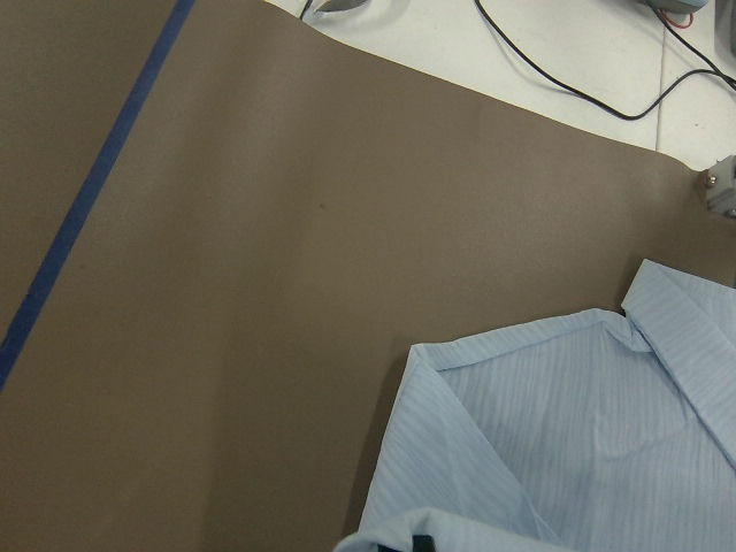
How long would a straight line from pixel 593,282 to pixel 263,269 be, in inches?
7.9 inches
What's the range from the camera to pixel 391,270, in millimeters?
307 millimeters
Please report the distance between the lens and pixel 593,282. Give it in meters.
0.332 meters
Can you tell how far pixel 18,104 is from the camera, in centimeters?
29.2 centimeters
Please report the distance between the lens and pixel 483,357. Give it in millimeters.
301 millimeters
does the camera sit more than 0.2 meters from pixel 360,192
yes
